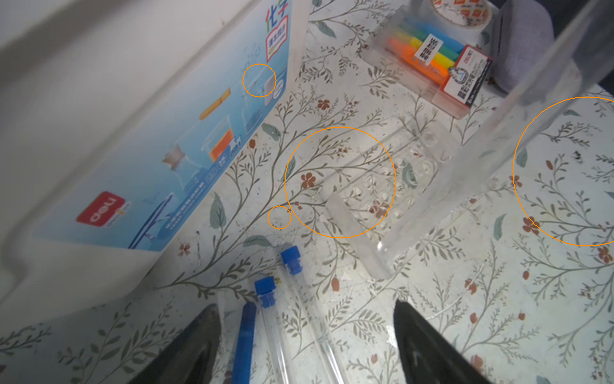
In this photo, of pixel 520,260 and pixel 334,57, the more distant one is pixel 334,57.
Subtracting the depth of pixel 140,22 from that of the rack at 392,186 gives 15.2 centimetres.
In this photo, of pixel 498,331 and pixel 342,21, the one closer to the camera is pixel 498,331.
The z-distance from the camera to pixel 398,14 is 29.1 centimetres.
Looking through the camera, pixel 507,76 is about 25.4 centimetres away.
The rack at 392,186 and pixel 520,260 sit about 14.1 centimetres from each other.
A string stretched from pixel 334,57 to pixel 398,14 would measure 11.3 centimetres.
